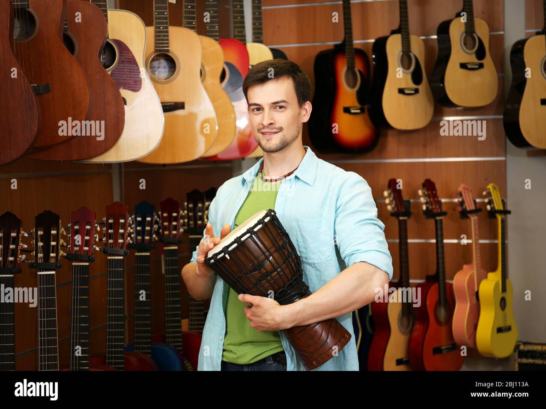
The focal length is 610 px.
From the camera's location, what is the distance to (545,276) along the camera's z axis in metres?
4.12

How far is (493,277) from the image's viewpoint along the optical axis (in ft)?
12.9

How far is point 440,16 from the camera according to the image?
13.8 ft

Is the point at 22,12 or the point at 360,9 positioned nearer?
the point at 22,12

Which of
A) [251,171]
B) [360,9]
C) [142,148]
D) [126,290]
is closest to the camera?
[251,171]

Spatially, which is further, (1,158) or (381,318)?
(381,318)

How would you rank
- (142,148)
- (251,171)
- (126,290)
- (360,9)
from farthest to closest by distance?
(360,9) → (126,290) → (142,148) → (251,171)

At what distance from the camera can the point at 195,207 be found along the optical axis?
11.1ft

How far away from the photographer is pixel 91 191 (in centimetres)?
325

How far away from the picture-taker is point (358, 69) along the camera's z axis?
13.1 feet

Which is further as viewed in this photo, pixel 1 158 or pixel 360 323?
pixel 360 323

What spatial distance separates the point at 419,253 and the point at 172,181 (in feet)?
5.92

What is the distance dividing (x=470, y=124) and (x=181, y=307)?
7.73ft

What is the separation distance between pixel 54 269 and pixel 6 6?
100 centimetres

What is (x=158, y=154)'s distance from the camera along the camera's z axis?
3108mm

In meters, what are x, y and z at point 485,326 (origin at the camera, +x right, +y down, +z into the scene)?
(1.35, 0.77, 3.85)

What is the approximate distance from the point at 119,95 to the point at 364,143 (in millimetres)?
1948

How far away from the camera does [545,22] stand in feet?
12.4

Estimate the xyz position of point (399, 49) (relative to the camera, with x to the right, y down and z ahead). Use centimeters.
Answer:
(82, -100, 394)

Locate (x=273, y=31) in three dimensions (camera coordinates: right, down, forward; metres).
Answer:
(0.00, -1.29, 4.51)

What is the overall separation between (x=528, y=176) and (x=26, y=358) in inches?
130

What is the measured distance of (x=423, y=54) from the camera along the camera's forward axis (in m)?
4.00

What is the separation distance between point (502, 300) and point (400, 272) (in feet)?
2.19
